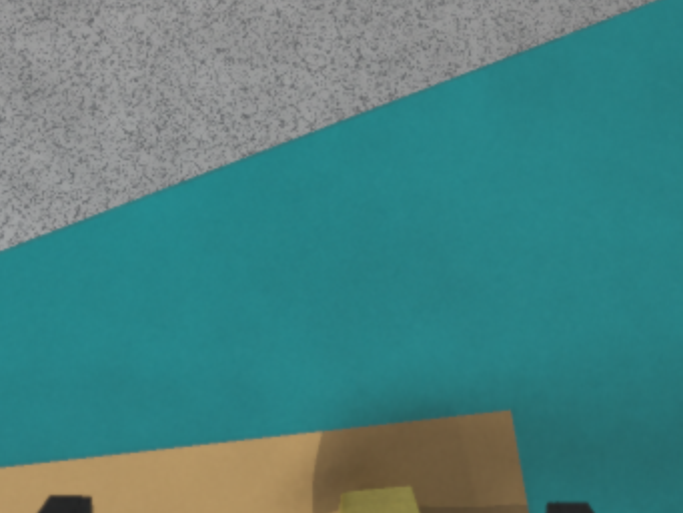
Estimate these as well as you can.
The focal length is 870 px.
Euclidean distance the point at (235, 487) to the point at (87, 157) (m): 0.80
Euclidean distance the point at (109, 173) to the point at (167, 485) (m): 0.78
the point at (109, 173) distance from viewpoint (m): 0.94
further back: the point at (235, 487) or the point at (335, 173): point at (335, 173)
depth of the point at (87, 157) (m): 0.95
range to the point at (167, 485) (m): 0.21
